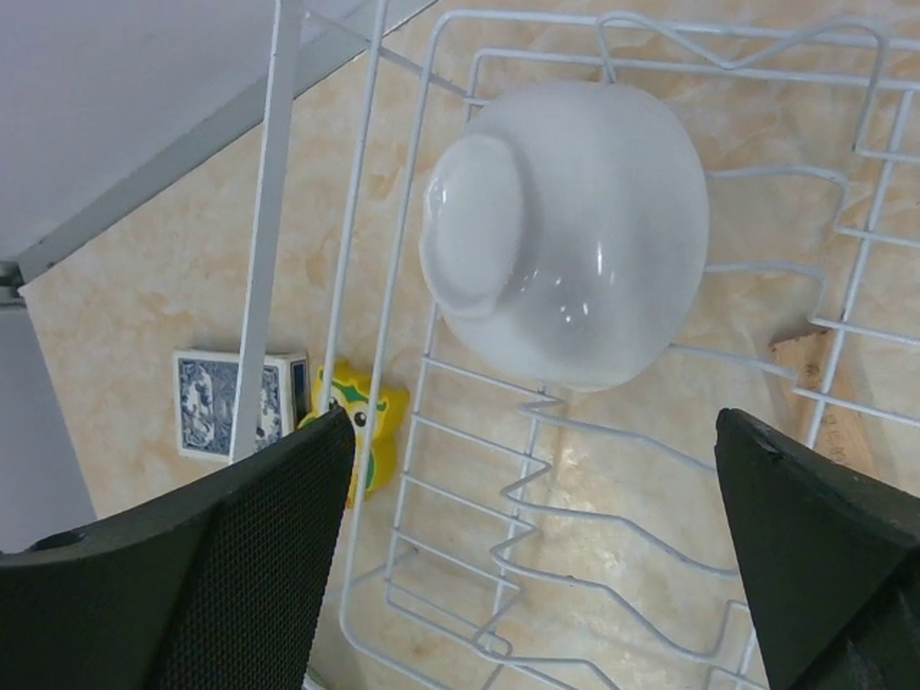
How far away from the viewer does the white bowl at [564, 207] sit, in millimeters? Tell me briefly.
In camera coordinates, the white bowl at [564, 207] has a depth of 178 millimeters.
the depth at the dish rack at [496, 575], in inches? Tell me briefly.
The depth of the dish rack at [496, 575] is 12.6 inches.
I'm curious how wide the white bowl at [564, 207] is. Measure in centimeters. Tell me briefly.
A gripper closing on the white bowl at [564, 207] needs an opening of about 9.2 centimeters.
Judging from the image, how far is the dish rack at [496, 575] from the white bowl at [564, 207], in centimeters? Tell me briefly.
distance from the dish rack at [496, 575] to the white bowl at [564, 207] is roughly 21.4 centimeters
